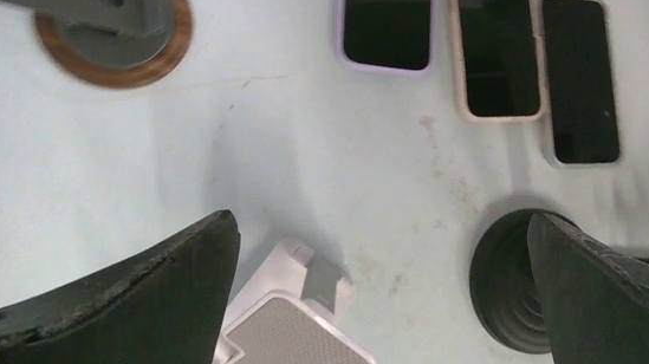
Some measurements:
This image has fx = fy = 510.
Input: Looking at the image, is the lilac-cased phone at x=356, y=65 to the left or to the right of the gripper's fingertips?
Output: left
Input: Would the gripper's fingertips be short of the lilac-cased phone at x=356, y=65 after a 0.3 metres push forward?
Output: nope
